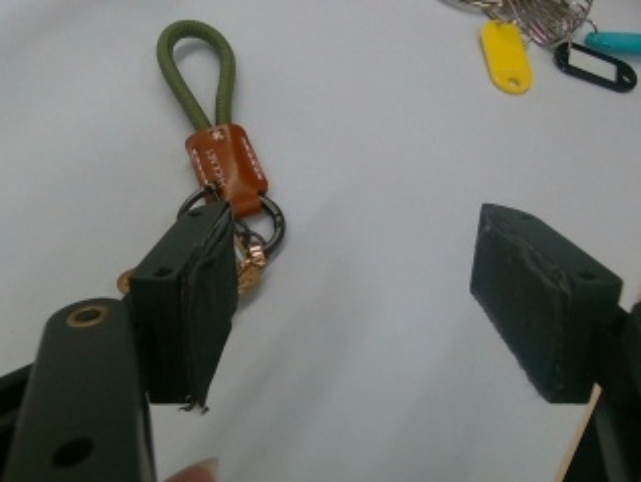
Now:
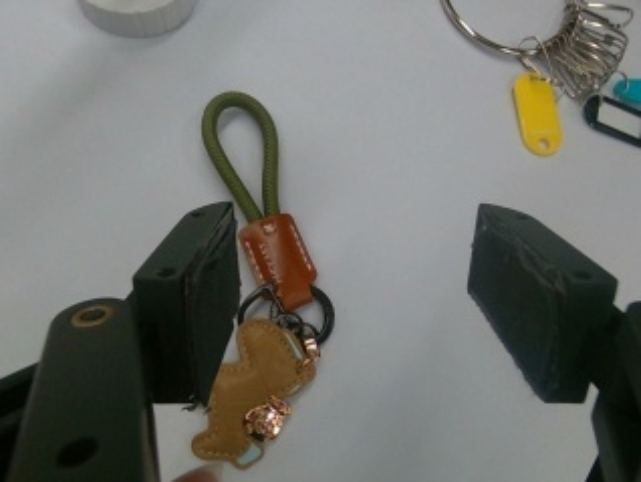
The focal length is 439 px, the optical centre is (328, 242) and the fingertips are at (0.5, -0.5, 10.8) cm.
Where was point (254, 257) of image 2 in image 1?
[201, 163]
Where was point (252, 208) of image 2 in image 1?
[204, 122]
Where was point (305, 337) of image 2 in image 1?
[250, 244]
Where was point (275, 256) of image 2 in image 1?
[223, 163]
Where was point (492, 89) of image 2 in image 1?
[458, 34]
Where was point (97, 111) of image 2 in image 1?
[54, 38]
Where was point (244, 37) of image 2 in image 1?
out of view
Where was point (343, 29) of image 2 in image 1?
out of view
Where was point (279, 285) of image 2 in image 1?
[225, 190]
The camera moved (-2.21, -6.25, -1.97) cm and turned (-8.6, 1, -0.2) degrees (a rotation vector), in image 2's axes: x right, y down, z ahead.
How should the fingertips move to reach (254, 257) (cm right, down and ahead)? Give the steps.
Same point in image 1: (201, 163)
Lens distortion: small
With the camera's turn undone = (201, 163) rotated by (8.6, -1, 0.2) degrees = (188, 91)
Shift in y = 91 − 257 = -166 px
Pixels from centre = 91 − 242 = -151 px
Depth = (focal length × move down − pixels from centre × move ahead) ÷ shift = (439 × (-6.25) − (-151) × (-1.97)) ÷ (-166) = (-2743.75 − 297.47) ÷ (-166) = -3041.22 ÷ (-166) = 18.3 cm
Right of the camera = (x − centre x) × depth ÷ focal length = (254 − 328) × 18.3 ÷ 439 = -3.1 cm
Down from the camera = (y − centre y) × depth ÷ focal length = (257 − 242) × 18.3 ÷ 439 = 0.6 cm
Offset = (right, down, depth) − fingertips = (-3.1, 0.6, 18.3) − (0.5, -0.5, 10.8) = (-3.6, 1.1, 7.5) cm
Would the fingertips close on that exact spot? no
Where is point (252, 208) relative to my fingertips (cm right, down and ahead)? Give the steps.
Same point in image 1: (204, 122)
Lens distortion: small
With the camera's turn undone = (204, 122) rotated by (8.6, -1, 0.2) degrees = (189, 46)
Shift in y = 46 − 208 = -162 px
Pixels from centre = 46 − 242 = -196 px
Depth = (focal length × move down − pixels from centre × move ahead) ÷ shift = (439 × (-6.25) − (-196) × (-1.97)) ÷ (-162) = (-2743.75 − 386.12) ÷ (-162) = -3129.87 ÷ (-162) = 19.3 cm
Right of the camera = (x − centre x) × depth ÷ focal length = (252 − 328) × 19.3 ÷ 439 = -3.3 cm
Down from the camera = (y − centre y) × depth ÷ focal length = (208 − 242) × 19.3 ÷ 439 = -1.5 cm
Offset = (right, down, depth) − fingertips = (-3.3, -1.5, 19.3) − (0.5, -0.5, 10.8) = (-3.8, -1.0, 8.5) cm
Would the fingertips close on that exact spot? no
